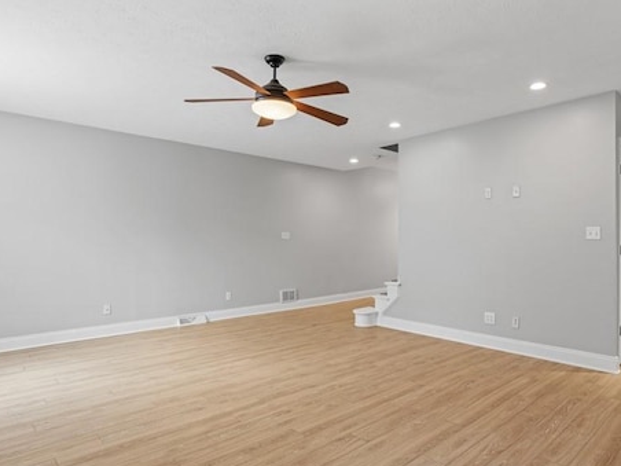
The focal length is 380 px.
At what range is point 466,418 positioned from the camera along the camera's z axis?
8.34ft

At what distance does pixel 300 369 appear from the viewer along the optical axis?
3770mm

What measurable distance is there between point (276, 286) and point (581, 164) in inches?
202

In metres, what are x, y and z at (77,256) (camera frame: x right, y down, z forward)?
(-2.92, 0.30, 5.26)

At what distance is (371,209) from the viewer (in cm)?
844

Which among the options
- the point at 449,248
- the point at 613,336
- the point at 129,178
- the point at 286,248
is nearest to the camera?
the point at 613,336

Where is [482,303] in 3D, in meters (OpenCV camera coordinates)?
(2.10, 0.85, 4.31)

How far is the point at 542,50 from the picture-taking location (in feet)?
8.83

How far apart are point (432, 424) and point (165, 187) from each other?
4.93 m

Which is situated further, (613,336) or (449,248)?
(449,248)

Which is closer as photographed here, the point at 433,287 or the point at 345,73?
the point at 345,73

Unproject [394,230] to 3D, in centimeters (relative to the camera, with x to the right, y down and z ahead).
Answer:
(208, -6, 892)

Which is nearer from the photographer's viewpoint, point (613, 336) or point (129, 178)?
point (613, 336)

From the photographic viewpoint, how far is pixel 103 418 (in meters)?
2.90

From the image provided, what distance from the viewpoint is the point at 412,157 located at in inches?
206

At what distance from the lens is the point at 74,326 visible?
5.22 metres

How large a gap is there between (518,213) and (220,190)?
4516 mm

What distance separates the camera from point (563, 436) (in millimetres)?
2229

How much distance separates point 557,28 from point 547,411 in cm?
273

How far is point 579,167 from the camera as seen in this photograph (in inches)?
139

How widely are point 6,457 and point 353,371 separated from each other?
2.49m

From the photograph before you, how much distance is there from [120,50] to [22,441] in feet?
9.22

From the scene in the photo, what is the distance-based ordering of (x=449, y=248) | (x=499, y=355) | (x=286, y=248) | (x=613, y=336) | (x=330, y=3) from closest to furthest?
(x=330, y=3) < (x=613, y=336) < (x=499, y=355) < (x=449, y=248) < (x=286, y=248)
